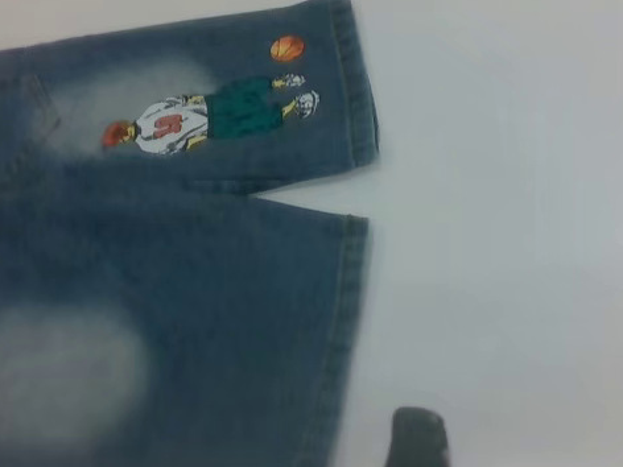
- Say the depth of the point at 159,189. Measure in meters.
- Roughly 0.608 meters.
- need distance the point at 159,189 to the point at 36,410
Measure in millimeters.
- Roughly 182 millimeters.
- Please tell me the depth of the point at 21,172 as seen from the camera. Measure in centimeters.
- Roughly 65.1 centimeters.
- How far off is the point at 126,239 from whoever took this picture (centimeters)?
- Roughly 58.4 centimeters.
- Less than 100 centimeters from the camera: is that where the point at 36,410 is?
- Yes.
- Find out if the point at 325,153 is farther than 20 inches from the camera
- Yes.
